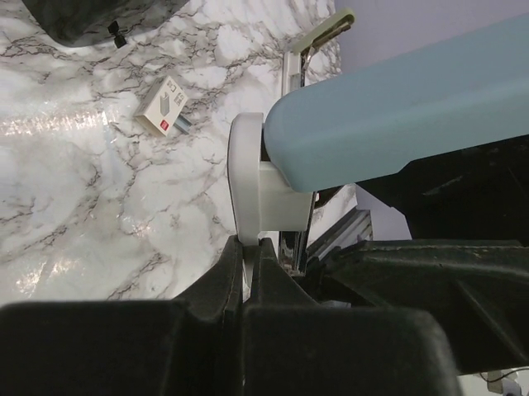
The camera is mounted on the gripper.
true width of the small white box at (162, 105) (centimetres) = 3
